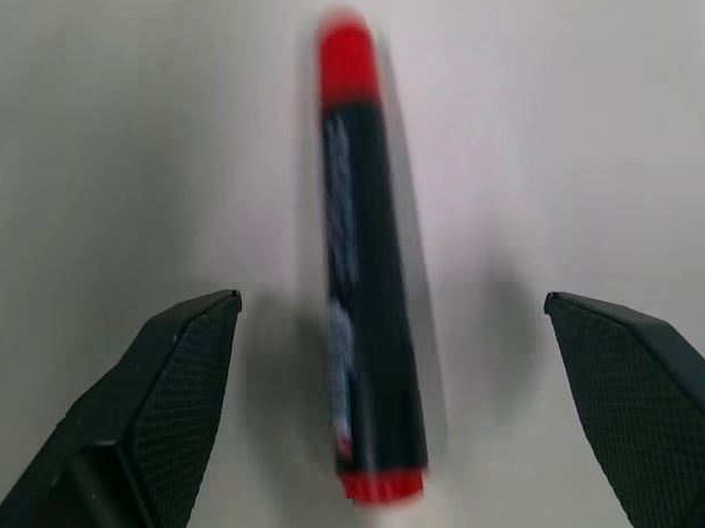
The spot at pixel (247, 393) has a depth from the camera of 0.114 meters.
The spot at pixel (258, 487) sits 0.107 meters from the camera.
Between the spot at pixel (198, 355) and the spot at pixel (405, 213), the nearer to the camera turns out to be the spot at pixel (198, 355).
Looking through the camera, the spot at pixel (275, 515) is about 0.105 meters away.
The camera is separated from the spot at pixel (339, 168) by 0.119 meters.
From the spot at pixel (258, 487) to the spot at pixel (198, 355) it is 0.048 meters.
